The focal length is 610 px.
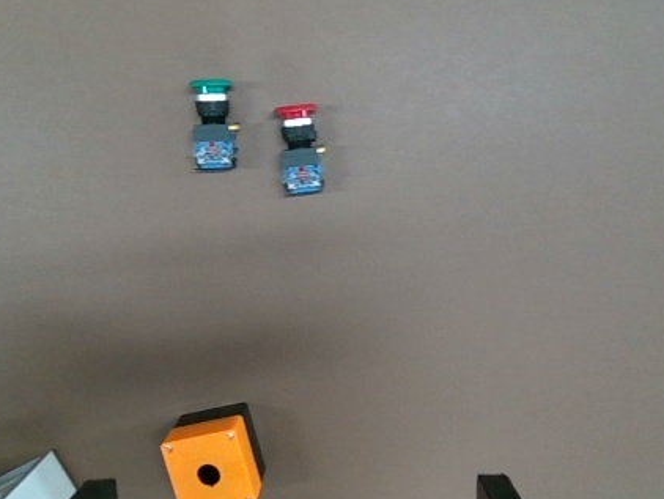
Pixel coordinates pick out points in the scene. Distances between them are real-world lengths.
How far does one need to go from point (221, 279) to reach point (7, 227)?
0.214 metres

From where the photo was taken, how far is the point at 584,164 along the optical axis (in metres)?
0.557

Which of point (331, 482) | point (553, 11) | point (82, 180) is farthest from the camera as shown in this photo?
point (331, 482)

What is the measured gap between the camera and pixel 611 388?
590 millimetres

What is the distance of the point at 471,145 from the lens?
560 mm

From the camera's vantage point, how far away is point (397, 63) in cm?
55.1

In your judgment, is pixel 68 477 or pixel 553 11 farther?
pixel 68 477

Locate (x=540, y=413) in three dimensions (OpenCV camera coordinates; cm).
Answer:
(20.7, 16.3, 59.8)

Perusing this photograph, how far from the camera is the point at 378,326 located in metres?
0.591

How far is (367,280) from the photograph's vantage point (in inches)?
23.00

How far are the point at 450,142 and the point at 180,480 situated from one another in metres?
0.400

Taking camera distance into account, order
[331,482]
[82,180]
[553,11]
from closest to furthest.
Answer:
1. [553,11]
2. [82,180]
3. [331,482]

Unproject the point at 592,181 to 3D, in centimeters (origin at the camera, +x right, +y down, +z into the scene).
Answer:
(24.1, -6.2, 56.0)

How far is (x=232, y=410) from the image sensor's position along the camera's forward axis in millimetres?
602

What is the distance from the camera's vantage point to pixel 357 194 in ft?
1.876

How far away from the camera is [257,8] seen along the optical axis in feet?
1.799

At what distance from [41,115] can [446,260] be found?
0.403 m

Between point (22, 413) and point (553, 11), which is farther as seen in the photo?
point (22, 413)

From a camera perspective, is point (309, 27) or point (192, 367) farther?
point (192, 367)

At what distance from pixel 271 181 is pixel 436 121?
0.531 ft

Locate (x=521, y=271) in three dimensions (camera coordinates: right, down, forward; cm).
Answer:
(18.0, 2.1, 57.6)

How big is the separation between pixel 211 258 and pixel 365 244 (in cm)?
14.9

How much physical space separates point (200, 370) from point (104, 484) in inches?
18.62
